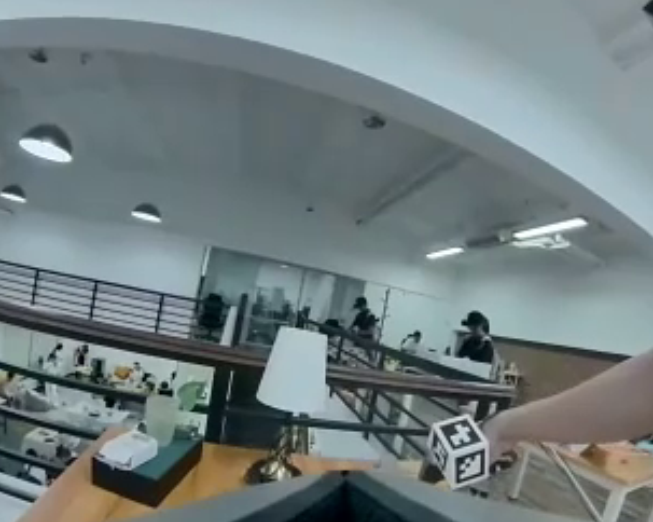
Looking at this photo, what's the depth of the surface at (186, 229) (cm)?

558.0 centimetres

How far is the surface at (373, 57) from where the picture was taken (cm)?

129.8 centimetres

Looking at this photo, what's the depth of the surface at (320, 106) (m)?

3.584 metres

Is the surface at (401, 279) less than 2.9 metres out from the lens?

no

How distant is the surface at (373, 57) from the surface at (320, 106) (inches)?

96.8 inches

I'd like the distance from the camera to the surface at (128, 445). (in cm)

51.5 centimetres

